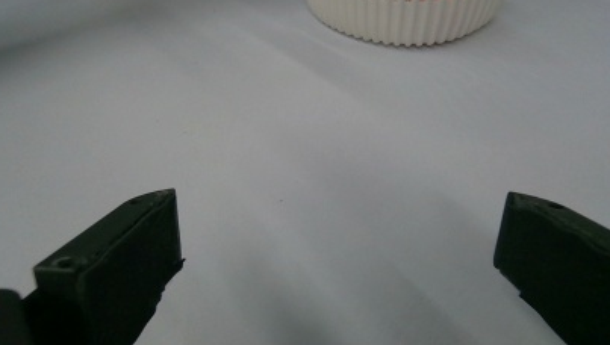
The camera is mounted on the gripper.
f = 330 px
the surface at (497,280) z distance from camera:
122 mm
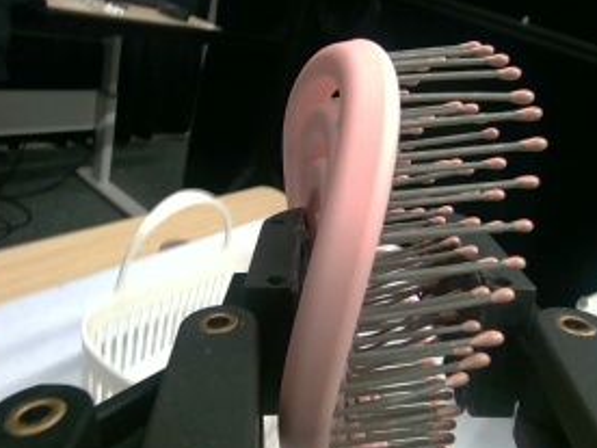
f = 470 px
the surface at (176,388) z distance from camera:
59 mm
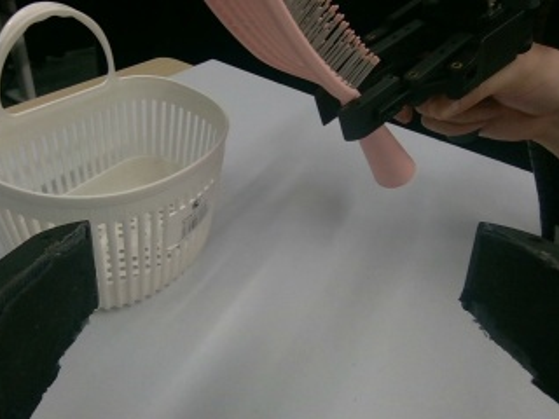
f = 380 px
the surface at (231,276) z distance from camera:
286 mm
